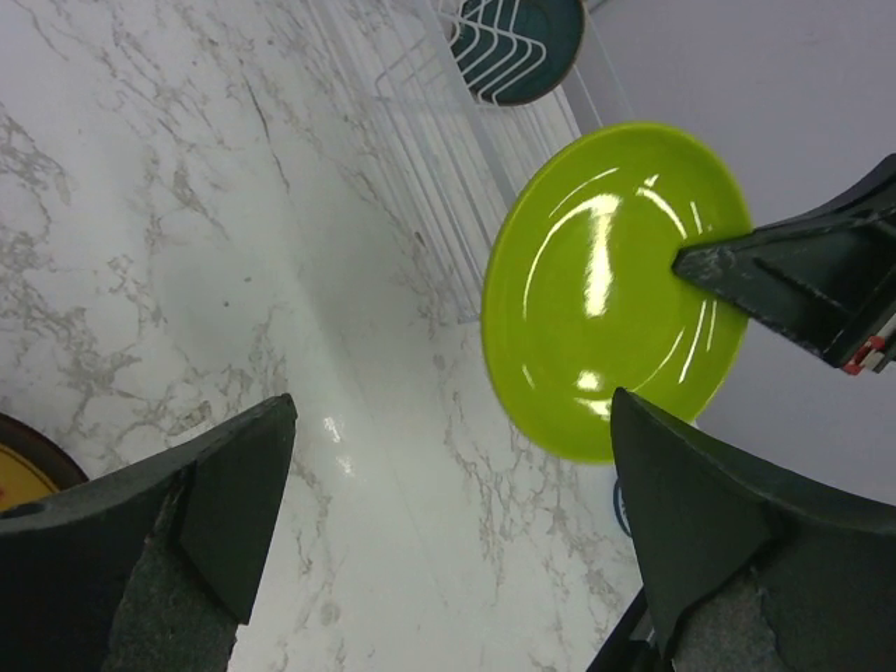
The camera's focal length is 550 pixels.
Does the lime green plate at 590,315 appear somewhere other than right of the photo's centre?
No
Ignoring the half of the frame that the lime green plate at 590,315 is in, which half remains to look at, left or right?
Left
